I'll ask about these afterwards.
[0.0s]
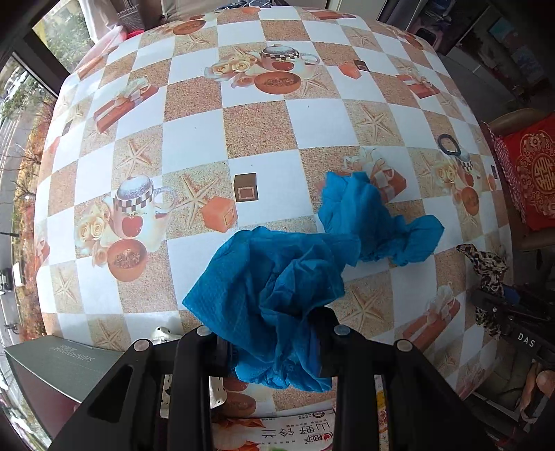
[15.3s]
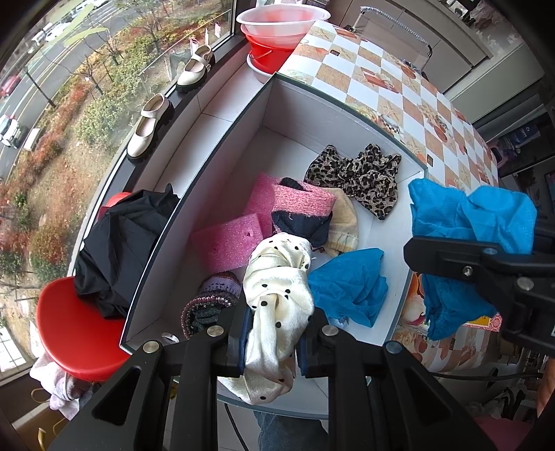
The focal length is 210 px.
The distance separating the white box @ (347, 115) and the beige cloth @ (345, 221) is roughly 118 mm.
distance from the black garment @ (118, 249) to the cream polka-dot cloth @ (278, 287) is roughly 406 mm
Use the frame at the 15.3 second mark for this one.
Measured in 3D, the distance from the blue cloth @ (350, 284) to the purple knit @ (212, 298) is 118 mm.
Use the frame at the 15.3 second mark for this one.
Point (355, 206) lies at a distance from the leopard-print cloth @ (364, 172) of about 65 mm.
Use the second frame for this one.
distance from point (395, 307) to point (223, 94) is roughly 1106 mm
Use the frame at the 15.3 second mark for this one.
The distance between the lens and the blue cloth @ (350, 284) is 176 mm.
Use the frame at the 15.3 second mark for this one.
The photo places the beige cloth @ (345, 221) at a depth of 229 mm.
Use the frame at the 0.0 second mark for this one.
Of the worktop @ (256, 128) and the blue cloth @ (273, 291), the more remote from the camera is the worktop.
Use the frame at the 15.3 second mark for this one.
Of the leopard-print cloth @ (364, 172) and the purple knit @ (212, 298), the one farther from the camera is the leopard-print cloth.
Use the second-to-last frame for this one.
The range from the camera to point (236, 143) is 184 mm.
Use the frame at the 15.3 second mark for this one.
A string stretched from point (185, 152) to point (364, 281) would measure 866 mm.
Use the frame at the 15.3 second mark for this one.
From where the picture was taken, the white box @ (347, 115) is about 188 mm away.
